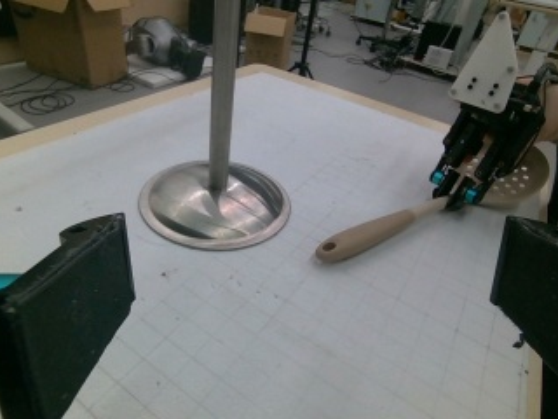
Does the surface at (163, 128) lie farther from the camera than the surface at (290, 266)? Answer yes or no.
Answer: Yes
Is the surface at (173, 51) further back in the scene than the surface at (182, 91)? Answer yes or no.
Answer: Yes
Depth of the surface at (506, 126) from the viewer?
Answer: 14.5 in
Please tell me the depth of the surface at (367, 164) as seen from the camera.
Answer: 19.5 in
